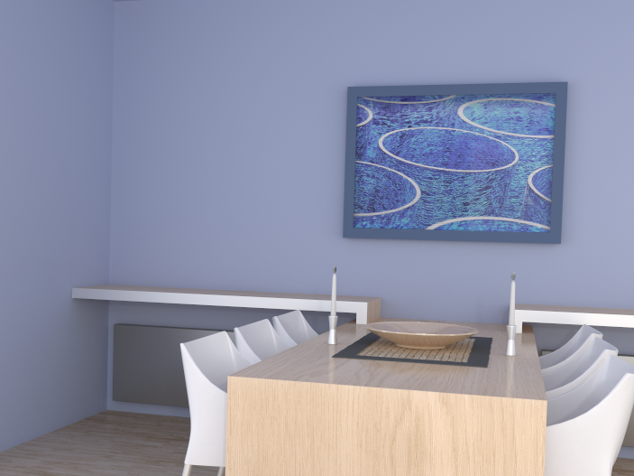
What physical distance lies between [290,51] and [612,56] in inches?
73.7

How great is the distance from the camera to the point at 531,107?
458cm

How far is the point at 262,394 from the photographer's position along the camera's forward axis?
2.57m

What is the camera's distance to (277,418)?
2.56m

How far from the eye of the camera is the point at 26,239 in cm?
437

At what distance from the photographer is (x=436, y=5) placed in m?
4.78

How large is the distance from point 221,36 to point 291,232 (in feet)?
4.34

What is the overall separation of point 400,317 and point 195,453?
2245 mm

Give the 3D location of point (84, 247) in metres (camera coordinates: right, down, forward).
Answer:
(-1.45, 0.06, 4.96)

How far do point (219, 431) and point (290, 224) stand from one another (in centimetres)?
235

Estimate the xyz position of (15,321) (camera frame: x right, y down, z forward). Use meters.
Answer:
(-1.63, 0.45, 4.28)

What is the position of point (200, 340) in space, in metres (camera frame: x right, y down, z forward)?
(-0.46, 0.40, 3.12)

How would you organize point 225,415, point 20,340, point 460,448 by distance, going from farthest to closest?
point 20,340 > point 225,415 > point 460,448

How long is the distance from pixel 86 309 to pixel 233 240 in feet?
3.35

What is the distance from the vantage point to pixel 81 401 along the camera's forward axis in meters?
4.96

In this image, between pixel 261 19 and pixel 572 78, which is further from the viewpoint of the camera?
pixel 261 19

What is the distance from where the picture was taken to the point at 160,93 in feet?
17.1

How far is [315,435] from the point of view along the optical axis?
8.29 ft

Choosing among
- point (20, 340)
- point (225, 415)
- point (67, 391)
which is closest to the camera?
point (225, 415)

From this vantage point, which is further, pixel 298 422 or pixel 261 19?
pixel 261 19

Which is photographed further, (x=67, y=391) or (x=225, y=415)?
(x=67, y=391)

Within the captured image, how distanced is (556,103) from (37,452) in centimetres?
343

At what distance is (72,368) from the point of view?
4.85 m
